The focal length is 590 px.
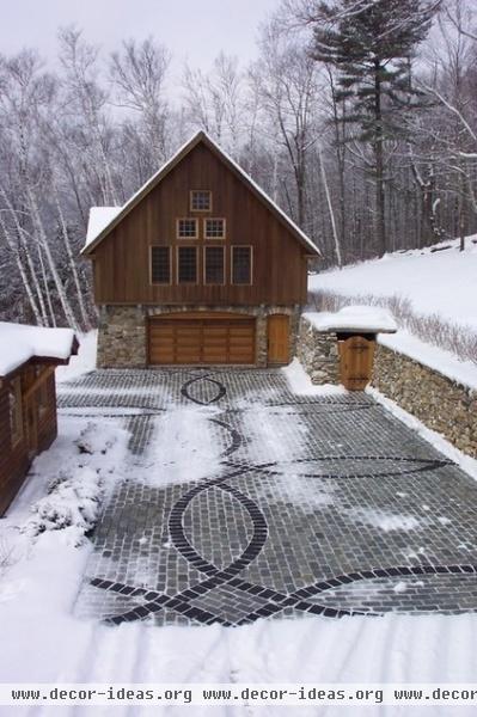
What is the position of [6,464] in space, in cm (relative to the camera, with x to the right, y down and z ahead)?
(-418, 191, 1068)

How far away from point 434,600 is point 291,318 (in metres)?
17.4

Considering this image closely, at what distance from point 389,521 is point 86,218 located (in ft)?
126

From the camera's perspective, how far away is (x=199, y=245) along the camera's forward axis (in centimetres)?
2364

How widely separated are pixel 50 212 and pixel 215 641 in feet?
133

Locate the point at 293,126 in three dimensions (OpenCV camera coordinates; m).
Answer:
(3.54, -14.98, 38.19)

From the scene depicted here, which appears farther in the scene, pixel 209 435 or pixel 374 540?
pixel 209 435

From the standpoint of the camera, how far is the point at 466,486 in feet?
37.4

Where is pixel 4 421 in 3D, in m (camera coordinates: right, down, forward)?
(-4.26, 1.14, 10.77)

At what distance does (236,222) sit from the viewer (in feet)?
77.3

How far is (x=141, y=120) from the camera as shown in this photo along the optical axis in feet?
123

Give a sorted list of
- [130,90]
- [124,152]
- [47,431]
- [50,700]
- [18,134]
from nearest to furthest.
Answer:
[50,700], [47,431], [18,134], [130,90], [124,152]

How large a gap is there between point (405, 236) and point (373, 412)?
38.3m

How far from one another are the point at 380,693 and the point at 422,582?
93.8 inches

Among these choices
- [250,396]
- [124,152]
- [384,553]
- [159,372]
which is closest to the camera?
[384,553]

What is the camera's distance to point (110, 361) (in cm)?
2431

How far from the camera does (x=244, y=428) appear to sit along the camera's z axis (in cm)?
1549

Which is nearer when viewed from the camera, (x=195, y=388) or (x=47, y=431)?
(x=47, y=431)

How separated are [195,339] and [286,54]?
21525 millimetres

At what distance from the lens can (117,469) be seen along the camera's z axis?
492 inches

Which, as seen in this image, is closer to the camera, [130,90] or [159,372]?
[159,372]

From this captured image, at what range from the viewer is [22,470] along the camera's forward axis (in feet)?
38.3

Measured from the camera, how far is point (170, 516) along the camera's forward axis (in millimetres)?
10203
